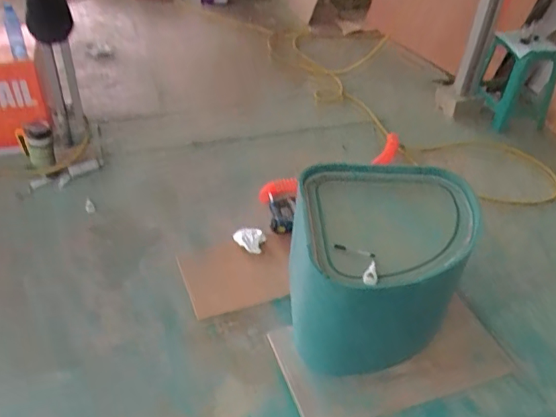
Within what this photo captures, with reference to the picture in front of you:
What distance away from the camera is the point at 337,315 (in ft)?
4.574

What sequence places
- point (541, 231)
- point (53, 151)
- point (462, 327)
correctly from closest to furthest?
1. point (462, 327)
2. point (541, 231)
3. point (53, 151)

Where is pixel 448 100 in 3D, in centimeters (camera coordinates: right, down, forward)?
(89.1, -56.2, 264.5)

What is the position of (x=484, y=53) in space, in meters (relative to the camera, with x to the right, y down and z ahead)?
(1.022, -0.769, 2.508)

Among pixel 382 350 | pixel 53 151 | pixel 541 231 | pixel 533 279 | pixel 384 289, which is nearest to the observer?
pixel 384 289

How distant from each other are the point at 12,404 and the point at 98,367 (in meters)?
0.246

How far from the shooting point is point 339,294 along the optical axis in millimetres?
1351

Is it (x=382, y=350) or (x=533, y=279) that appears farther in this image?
(x=533, y=279)

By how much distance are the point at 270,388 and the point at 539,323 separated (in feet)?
3.207

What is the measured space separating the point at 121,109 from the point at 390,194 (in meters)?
1.602

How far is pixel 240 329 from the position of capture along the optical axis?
1.643 m

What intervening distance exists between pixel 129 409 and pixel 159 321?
1.189 feet

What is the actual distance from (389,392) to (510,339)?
503mm

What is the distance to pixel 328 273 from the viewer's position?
4.572 feet

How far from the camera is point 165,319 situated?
1735mm

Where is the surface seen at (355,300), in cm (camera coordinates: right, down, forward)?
(20.7, 24.6, 134.8)

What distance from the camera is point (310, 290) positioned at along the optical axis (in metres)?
1.471

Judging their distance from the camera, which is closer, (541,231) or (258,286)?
(258,286)

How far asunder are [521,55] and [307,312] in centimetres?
170.9

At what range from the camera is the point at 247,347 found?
159.2cm

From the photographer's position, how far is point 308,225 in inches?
58.09

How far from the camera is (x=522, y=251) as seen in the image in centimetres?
201.8

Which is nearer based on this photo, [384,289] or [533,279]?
[384,289]
